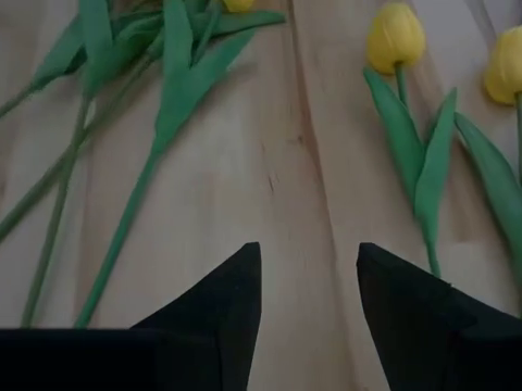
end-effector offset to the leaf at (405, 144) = right 6.3 cm, up 1.1 cm and forward 11.0 cm
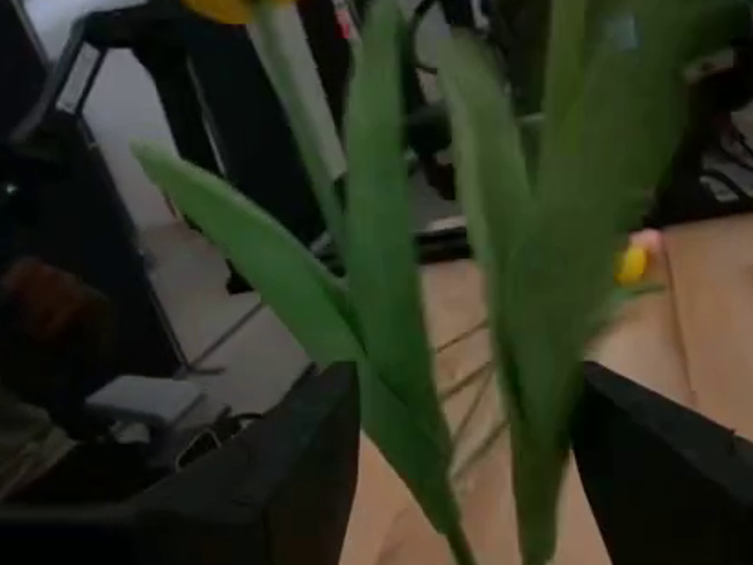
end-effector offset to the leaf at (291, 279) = left 3.6 cm, up 1.2 cm and forward 2.3 cm
